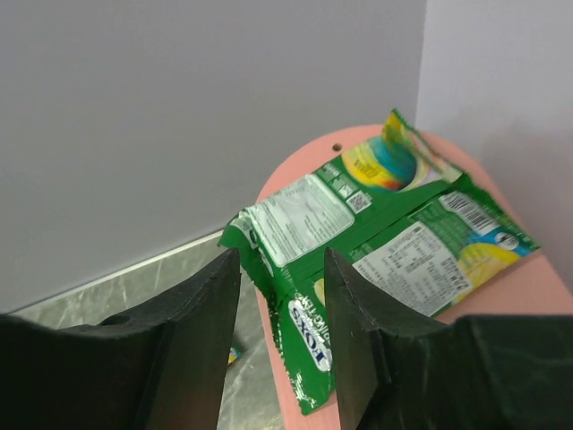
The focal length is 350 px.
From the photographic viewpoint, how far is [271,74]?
431 mm

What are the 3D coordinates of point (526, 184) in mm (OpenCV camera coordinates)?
(232, -29, 346)

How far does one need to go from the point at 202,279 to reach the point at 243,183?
506 mm

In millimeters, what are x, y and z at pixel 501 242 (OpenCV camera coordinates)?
(121, 17, 202)

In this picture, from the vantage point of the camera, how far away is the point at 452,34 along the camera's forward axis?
371 millimetres

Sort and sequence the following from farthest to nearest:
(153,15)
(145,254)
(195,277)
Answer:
1. (145,254)
2. (153,15)
3. (195,277)

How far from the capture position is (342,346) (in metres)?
0.09

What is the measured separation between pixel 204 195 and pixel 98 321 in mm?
337

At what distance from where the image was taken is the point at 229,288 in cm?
12.4

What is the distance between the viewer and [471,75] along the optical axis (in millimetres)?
367

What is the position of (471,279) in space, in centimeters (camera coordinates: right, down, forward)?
(10.2, 3.8, 20.0)

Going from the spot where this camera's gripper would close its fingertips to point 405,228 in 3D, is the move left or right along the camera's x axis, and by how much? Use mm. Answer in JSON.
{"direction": "right", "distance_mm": 73}

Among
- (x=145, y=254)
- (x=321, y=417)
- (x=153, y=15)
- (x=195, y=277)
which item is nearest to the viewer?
(x=195, y=277)

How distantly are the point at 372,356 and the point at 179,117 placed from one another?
44.7 cm

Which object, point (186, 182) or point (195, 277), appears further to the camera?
point (186, 182)

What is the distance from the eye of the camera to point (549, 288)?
0.663ft

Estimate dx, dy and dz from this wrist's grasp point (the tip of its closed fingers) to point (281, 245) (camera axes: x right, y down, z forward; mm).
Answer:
(-2, 2, 73)

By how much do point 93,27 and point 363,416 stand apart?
395 mm

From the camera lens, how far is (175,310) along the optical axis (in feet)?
0.27

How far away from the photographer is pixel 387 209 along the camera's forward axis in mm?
222

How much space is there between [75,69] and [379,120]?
405 millimetres

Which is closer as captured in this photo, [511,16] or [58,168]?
[511,16]

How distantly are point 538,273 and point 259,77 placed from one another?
354 mm

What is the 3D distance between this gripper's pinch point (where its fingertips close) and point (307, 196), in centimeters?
9.6

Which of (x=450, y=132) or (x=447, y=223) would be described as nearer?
(x=447, y=223)

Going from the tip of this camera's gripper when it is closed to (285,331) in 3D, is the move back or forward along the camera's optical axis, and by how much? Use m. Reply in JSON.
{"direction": "forward", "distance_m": 0.064}

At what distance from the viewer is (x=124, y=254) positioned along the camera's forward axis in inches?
26.99
